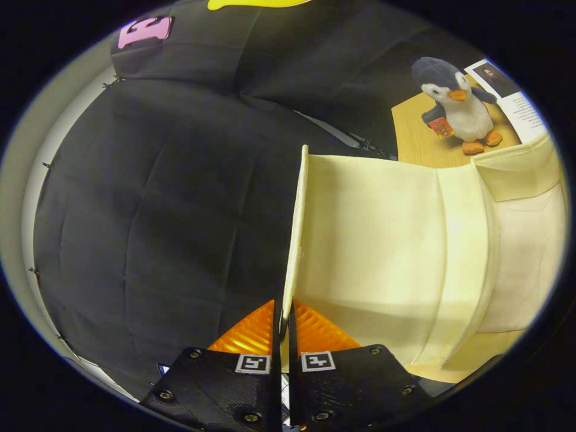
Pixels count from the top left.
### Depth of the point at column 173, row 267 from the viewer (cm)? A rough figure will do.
Roughly 56 cm from the viewpoint.

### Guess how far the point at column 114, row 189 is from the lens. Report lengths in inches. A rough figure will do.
19 in from the camera.

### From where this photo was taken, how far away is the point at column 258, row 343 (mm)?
It's about 83 mm away.

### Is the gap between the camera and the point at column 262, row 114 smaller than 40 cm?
No

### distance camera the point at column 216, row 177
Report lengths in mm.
Somewhere near 651 mm.

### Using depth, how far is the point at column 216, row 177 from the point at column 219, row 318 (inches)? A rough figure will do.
roughly 23 in

